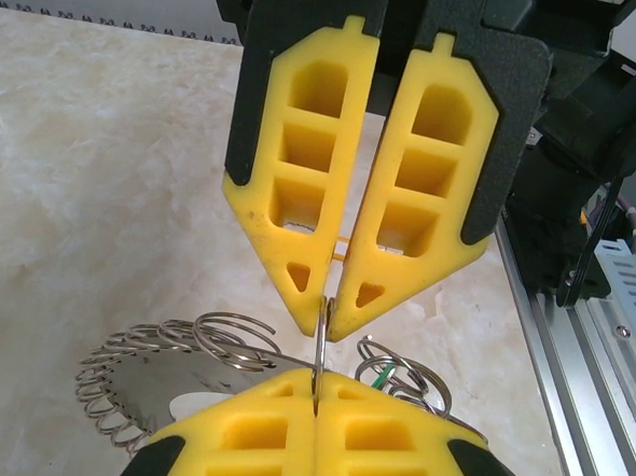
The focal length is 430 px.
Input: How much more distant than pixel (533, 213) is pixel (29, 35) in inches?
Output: about 4.6 inches
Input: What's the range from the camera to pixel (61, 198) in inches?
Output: about 13.2 inches
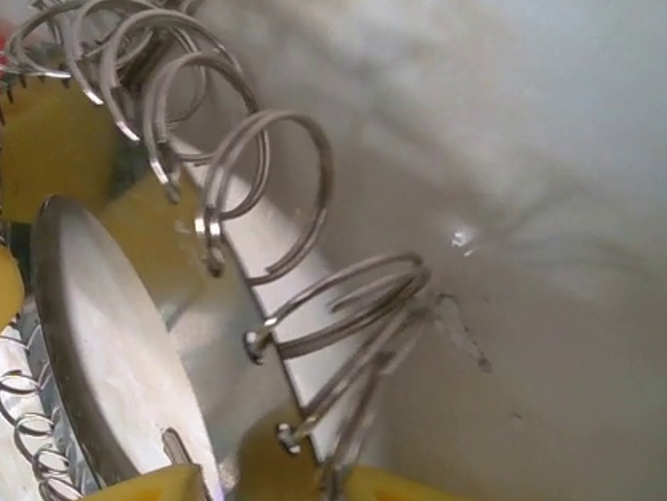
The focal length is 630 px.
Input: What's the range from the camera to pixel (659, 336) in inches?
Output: about 2.7 inches
